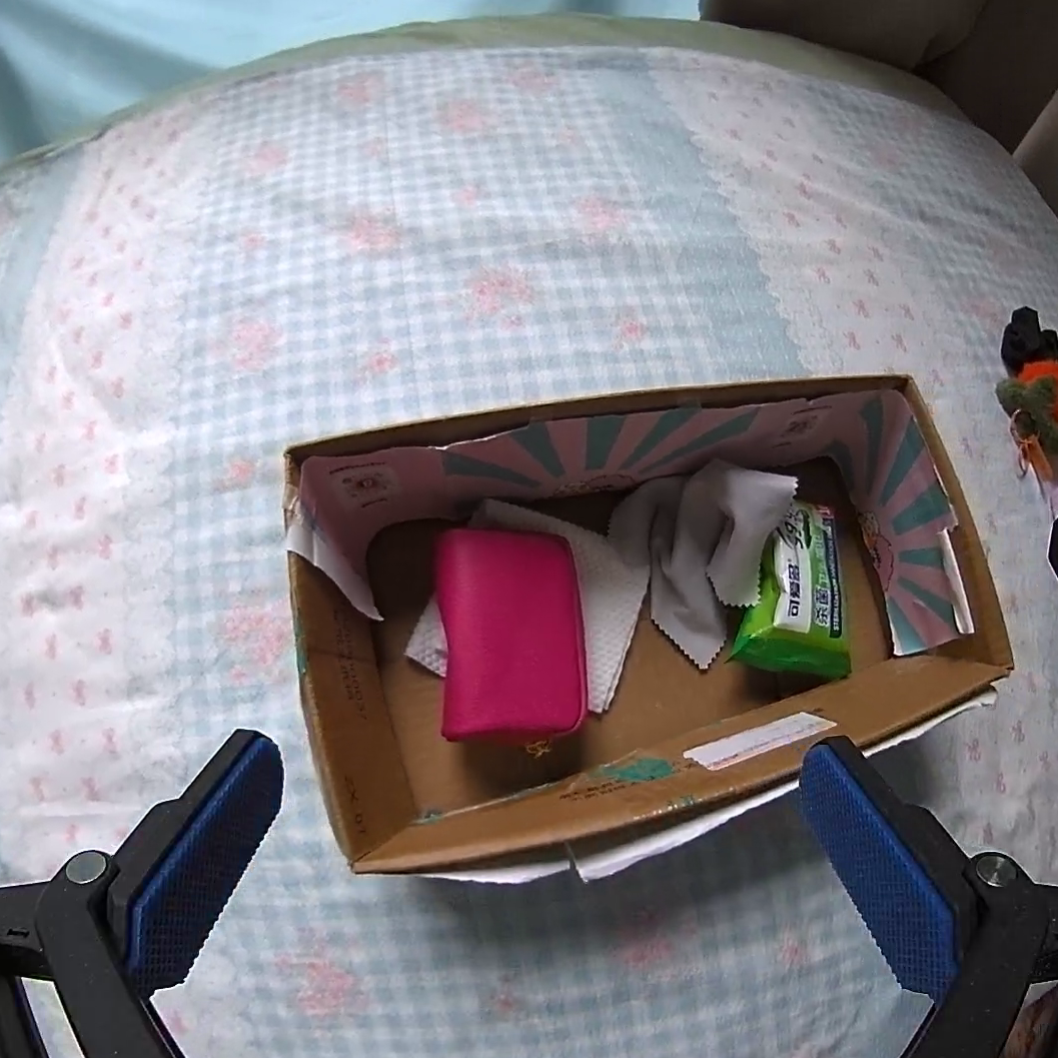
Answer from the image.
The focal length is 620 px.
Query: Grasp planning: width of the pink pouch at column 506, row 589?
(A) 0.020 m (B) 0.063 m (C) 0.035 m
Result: (B) 0.063 m
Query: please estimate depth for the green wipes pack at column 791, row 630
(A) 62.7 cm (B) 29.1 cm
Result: (B) 29.1 cm
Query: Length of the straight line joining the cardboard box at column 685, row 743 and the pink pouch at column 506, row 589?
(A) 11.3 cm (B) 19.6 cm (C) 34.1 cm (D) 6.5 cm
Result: (A) 11.3 cm
